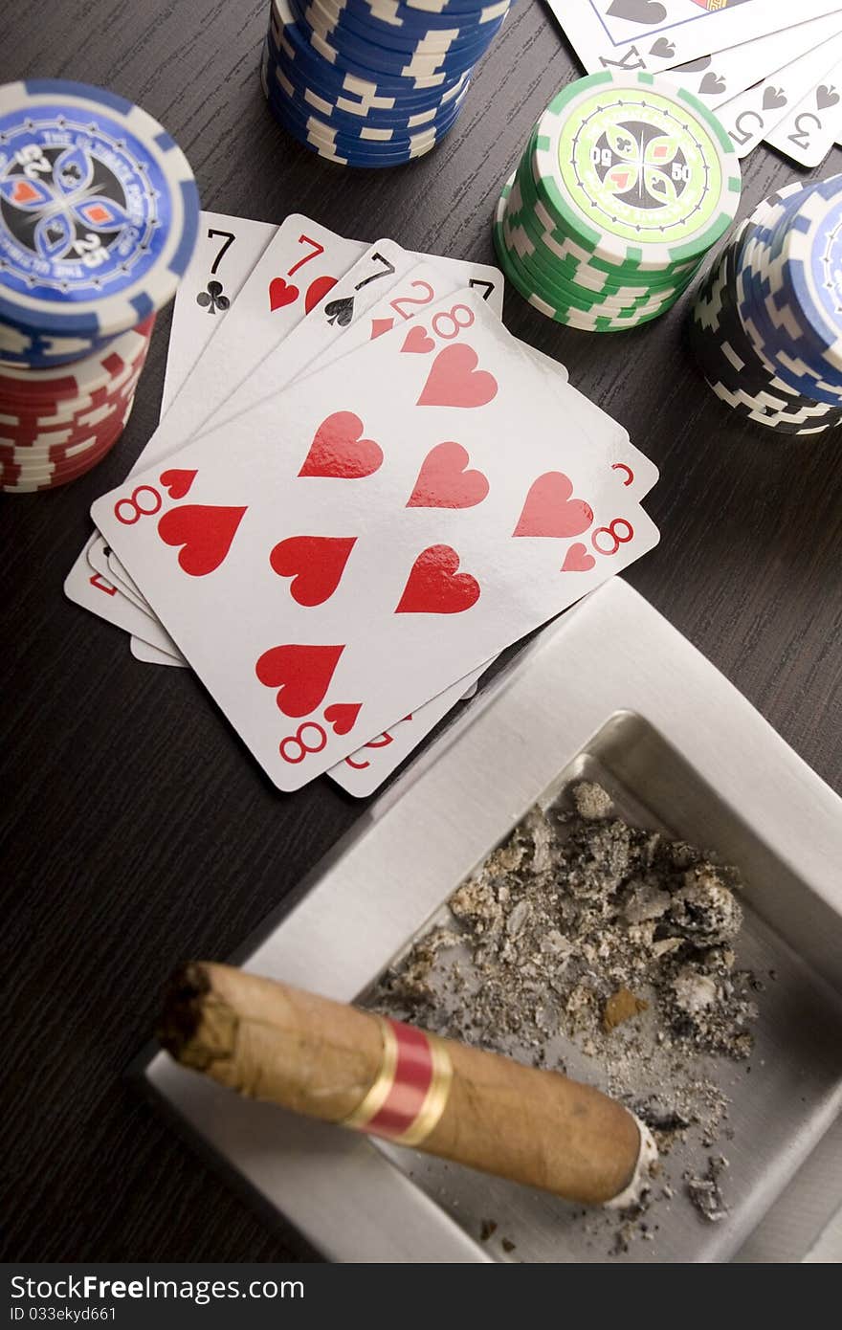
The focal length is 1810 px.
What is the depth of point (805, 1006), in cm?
34.1
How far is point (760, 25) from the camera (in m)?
0.417
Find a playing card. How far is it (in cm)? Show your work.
Location: (371, 535)
Endpoints: (176, 638), (575, 432)
Span in the image = √((575 − 176)² + (638 − 432)²) = 449 px
Physical span ≈ 9.2 cm
Distance from the camera = focal length × physical span ÷ span in the image = 1810 × 9.2 ÷ 449 = 37.1 cm
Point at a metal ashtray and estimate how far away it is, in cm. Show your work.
Location: (449, 829)
Endpoints: (368, 1260), (736, 691)
Span in the image = √((736 − 368)² + (1260 − 691)²) = 678 px
Physical span ≈ 11.9 cm
Distance from the camera = focal length × physical span ÷ span in the image = 1810 × 11.9 ÷ 678 = 31.8 cm
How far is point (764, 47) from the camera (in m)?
0.416
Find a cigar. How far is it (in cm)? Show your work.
Location: (406, 1085)
Endpoints: (166, 1002), (650, 1169)
Span in the image = √((650 − 166)² + (1169 − 1002)²) = 512 px
Physical span ≈ 8.0 cm
Distance from the camera = focal length × physical span ÷ span in the image = 1810 × 8.0 ÷ 512 = 28.3 cm
